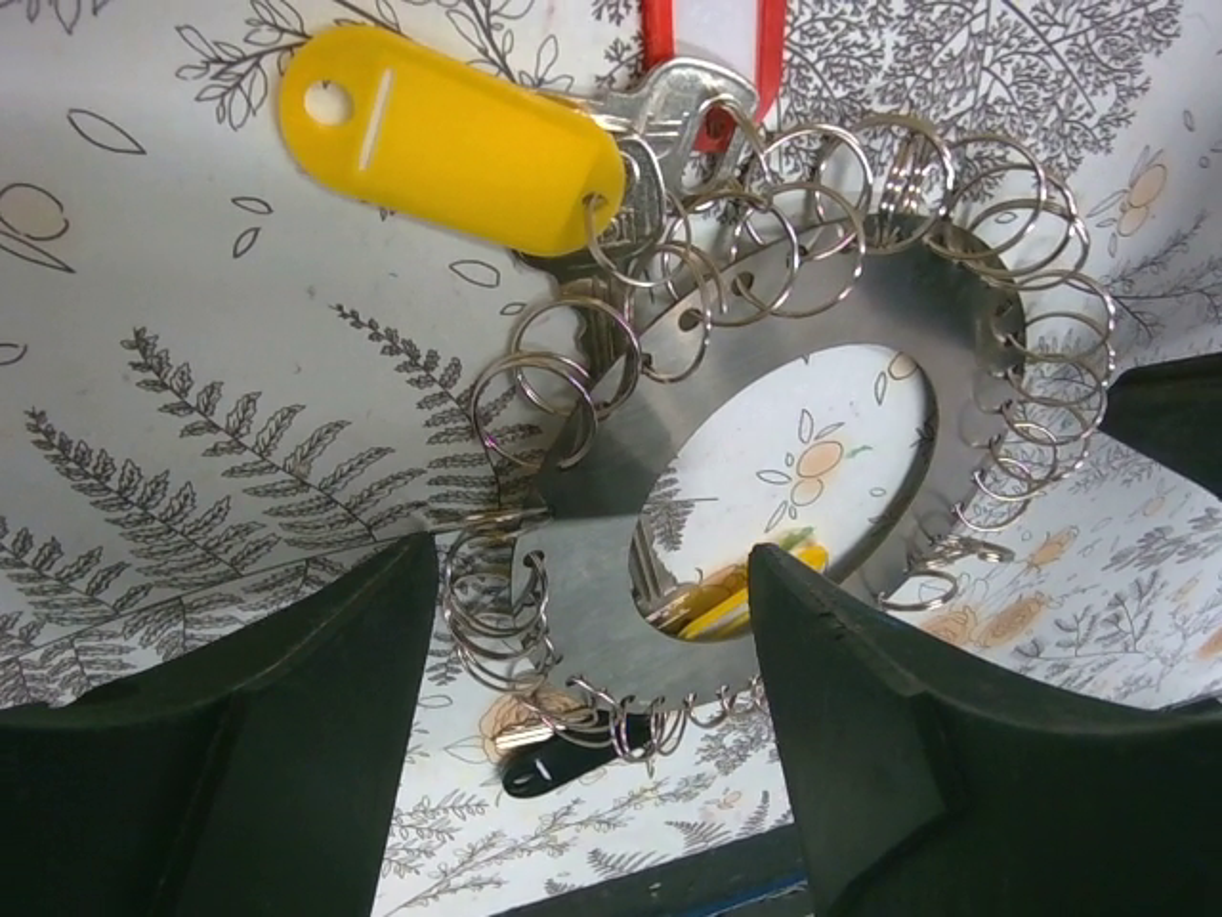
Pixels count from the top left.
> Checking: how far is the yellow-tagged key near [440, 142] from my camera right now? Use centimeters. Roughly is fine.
About 10 cm
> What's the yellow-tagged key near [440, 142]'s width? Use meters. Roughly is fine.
About 0.02 m
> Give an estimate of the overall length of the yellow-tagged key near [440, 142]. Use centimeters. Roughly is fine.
About 5 cm
